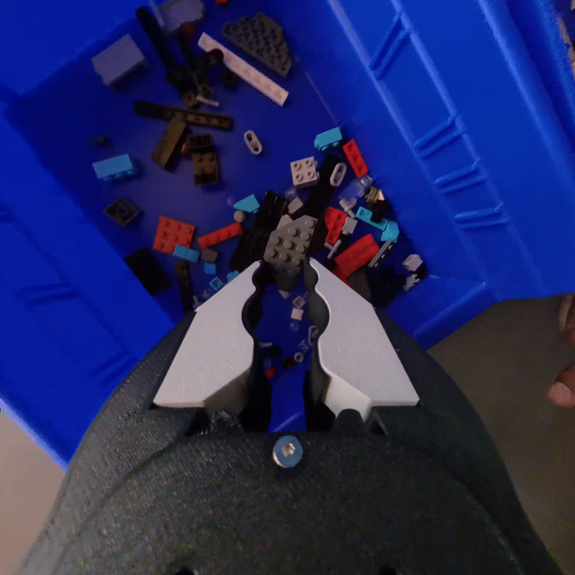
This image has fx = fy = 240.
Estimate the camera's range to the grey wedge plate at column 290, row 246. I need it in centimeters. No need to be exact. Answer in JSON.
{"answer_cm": 14}
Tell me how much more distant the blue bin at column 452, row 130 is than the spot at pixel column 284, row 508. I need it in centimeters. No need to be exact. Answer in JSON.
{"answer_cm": 7}
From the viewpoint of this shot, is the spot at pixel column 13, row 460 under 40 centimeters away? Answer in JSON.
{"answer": true}
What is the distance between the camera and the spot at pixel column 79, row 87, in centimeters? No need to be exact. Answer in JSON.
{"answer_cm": 16}
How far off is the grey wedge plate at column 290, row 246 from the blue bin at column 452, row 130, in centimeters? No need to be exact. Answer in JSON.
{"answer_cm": 9}
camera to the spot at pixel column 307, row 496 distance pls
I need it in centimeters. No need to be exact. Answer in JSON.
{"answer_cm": 4}
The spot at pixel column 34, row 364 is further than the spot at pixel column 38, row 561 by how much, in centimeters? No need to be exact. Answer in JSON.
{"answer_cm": 6}
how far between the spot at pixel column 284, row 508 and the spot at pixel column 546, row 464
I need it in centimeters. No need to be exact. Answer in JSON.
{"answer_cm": 33}
